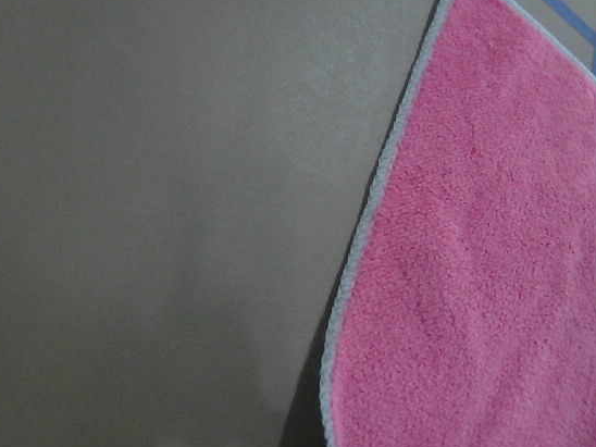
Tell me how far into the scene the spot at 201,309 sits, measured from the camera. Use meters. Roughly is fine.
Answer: 0.16 m.
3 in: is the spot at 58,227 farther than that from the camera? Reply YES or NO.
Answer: YES.
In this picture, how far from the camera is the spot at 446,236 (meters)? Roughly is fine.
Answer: 0.21 m.
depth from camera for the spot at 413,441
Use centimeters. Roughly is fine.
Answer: 18 cm.
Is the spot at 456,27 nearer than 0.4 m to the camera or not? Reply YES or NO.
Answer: YES.
